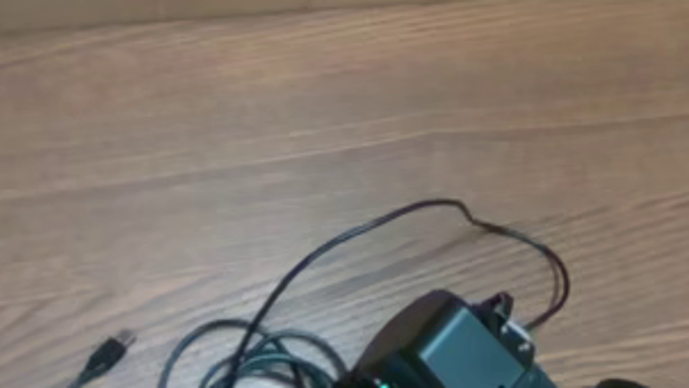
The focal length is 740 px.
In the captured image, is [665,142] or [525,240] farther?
[665,142]

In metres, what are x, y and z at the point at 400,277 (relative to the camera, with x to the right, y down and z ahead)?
(0.048, 0.070, 0.632)

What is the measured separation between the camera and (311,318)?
1.980 feet

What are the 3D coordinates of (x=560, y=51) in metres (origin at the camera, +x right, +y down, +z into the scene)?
(0.229, -0.152, 0.778)

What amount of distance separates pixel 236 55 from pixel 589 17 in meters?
0.40

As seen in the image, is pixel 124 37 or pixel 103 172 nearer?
pixel 103 172

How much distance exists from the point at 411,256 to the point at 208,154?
19.8cm

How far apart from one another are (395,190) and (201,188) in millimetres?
170

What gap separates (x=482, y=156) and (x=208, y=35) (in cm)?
28.5

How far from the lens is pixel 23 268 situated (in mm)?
581

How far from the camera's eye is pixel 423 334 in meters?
0.35

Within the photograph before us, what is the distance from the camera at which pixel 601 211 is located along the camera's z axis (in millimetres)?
698

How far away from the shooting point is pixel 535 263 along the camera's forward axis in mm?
662

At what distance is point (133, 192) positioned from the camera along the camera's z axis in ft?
2.04

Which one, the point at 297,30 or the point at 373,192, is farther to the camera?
the point at 297,30

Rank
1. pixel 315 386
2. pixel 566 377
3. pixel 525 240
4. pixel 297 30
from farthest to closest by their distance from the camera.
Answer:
1. pixel 297 30
2. pixel 525 240
3. pixel 566 377
4. pixel 315 386

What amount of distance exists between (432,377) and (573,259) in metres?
0.36

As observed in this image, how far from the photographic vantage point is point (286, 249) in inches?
24.63

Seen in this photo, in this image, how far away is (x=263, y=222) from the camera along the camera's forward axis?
63.2 cm

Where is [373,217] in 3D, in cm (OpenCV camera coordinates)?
(2.5, 2.1, 65.3)

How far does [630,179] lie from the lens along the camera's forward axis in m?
0.72

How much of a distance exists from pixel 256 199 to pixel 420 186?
149 millimetres

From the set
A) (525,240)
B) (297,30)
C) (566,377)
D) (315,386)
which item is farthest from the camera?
(297,30)
